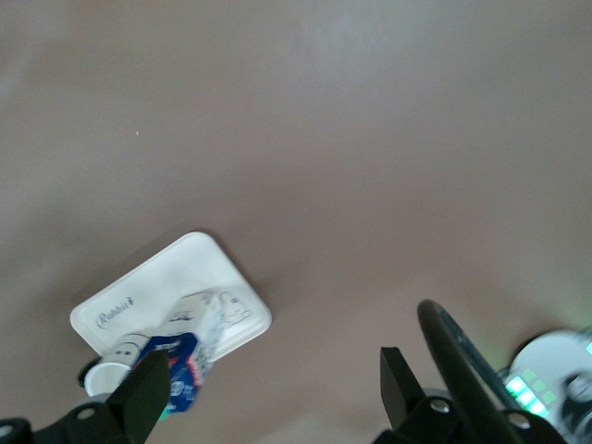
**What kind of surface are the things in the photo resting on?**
A plain, smooth greyish-brown surface

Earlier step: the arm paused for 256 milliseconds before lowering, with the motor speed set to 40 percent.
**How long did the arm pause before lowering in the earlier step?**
The arm paused for 256 milliseconds before lowering.

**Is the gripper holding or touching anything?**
The left finger overlaps a white and blue tube or bottle in the view, but it isn't clear whether it is touching it, and nothing appears to be held between the fingers.

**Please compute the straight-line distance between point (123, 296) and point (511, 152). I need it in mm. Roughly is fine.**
about 679mm

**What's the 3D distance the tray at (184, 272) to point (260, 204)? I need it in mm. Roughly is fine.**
about 175mm

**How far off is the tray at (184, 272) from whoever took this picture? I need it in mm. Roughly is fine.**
about 602mm

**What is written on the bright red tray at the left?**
The tray is white, not red, and it has dark cursive lettering that seems to say "Relax" or something similar.

